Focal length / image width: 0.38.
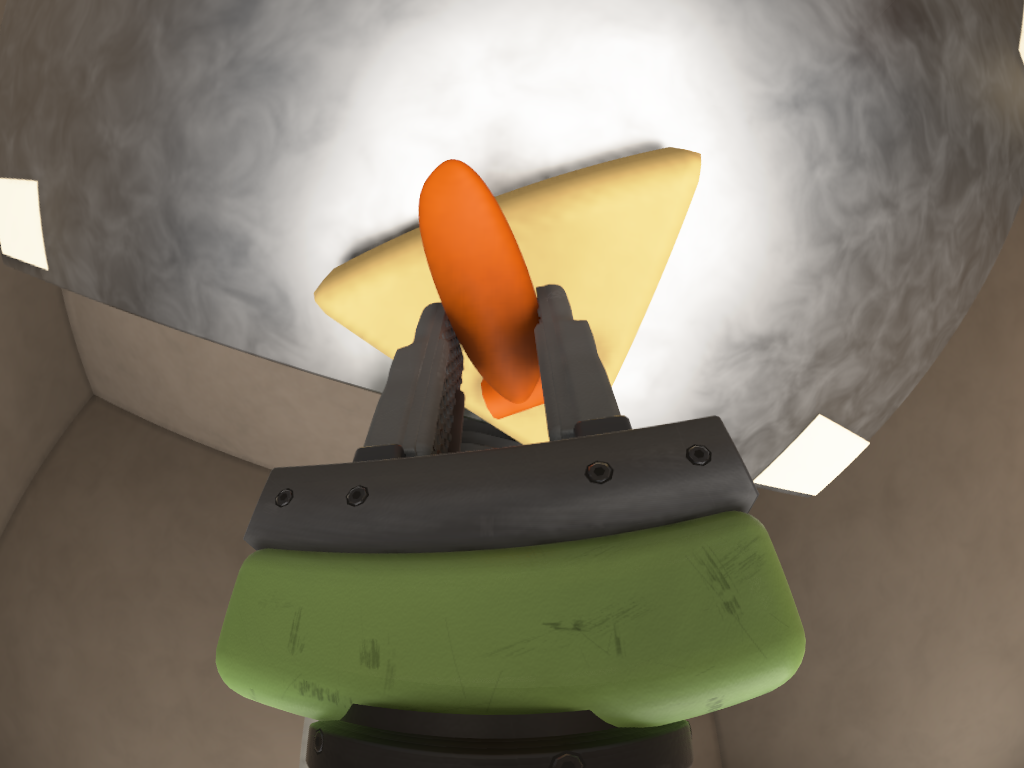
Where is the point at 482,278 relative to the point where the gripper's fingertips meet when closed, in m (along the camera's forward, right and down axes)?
(-0.035, -0.004, -0.009)

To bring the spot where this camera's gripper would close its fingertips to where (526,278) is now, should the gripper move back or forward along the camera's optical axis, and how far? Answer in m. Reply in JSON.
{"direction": "back", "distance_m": 0.028}

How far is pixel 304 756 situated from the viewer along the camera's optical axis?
207 millimetres

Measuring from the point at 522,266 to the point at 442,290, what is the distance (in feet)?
0.090

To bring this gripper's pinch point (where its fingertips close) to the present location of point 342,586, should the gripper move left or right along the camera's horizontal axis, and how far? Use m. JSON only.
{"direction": "left", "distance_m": 0.021}

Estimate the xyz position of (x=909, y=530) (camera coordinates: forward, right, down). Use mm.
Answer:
(864, 1574, 580)

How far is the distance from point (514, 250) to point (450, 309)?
0.030 metres

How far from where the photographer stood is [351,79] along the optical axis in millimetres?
167

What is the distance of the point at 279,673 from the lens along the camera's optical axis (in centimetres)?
3.8

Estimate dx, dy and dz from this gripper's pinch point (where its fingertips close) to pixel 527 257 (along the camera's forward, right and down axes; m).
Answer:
(0.043, 0.014, -0.042)

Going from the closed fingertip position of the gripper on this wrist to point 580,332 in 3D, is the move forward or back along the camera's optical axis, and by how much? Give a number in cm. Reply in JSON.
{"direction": "back", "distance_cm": 4.0}

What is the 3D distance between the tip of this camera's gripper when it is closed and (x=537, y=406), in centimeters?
11.9

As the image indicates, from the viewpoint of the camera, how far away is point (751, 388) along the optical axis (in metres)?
0.331

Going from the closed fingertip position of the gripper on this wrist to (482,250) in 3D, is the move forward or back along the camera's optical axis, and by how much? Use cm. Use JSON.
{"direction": "back", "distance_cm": 3.9}

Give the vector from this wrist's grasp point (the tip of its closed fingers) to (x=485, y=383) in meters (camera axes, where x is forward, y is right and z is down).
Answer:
(0.084, -0.011, 0.023)

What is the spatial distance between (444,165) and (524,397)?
9.2cm

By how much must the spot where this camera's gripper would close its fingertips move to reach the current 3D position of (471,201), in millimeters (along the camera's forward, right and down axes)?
(-47, -6, -30)

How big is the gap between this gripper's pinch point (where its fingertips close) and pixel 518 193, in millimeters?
90

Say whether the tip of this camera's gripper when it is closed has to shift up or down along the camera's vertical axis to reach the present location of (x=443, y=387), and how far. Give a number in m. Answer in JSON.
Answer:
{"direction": "down", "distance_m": 0.025}

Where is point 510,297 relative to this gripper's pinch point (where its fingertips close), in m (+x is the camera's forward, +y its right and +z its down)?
(-0.029, 0.005, -0.004)
